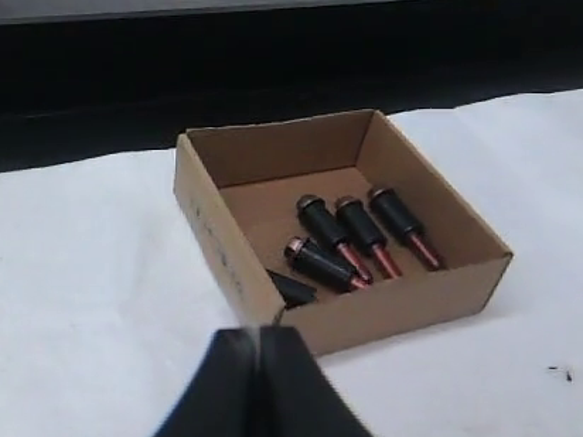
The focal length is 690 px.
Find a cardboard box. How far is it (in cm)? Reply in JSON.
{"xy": [241, 181], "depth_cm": 50.3}
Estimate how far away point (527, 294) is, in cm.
46.4
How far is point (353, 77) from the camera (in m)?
0.665
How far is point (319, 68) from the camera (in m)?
0.651
